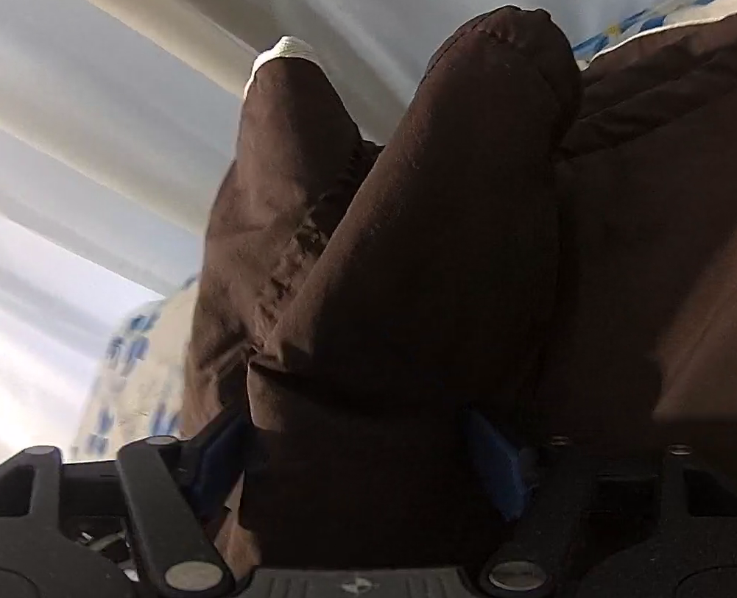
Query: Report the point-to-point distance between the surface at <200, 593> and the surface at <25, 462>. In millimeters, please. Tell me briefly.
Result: The surface at <200, 593> and the surface at <25, 462> are 45 mm apart.
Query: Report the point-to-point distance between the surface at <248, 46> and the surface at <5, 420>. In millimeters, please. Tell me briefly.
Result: The surface at <248, 46> and the surface at <5, 420> are 728 mm apart.
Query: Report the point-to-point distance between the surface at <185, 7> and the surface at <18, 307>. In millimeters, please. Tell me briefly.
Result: The surface at <185, 7> and the surface at <18, 307> are 568 mm apart.
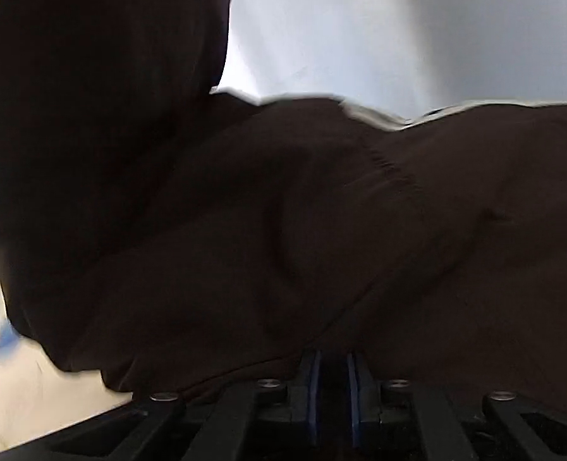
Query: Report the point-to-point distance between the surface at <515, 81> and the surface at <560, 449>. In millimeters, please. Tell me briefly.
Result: The surface at <515, 81> and the surface at <560, 449> are 303 mm apart.
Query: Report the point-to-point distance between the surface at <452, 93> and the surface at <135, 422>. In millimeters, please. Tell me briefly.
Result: The surface at <452, 93> and the surface at <135, 422> are 344 mm apart.
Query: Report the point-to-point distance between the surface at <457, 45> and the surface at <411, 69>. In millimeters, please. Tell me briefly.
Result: The surface at <457, 45> and the surface at <411, 69> are 53 mm apart.
